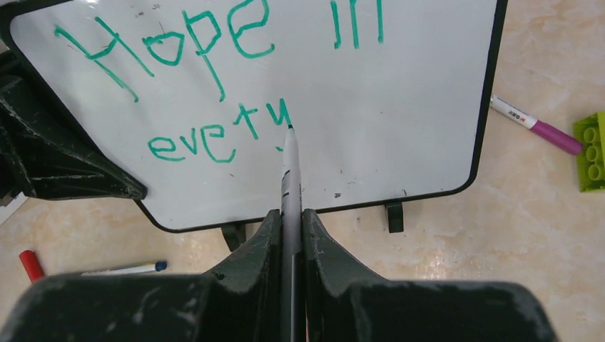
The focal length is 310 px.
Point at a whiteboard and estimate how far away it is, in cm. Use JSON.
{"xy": [173, 73], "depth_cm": 20.5}
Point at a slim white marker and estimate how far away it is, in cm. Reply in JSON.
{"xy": [290, 231], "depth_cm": 11.9}
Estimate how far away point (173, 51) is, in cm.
19.6
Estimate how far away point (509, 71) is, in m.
0.293
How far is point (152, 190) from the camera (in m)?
0.276
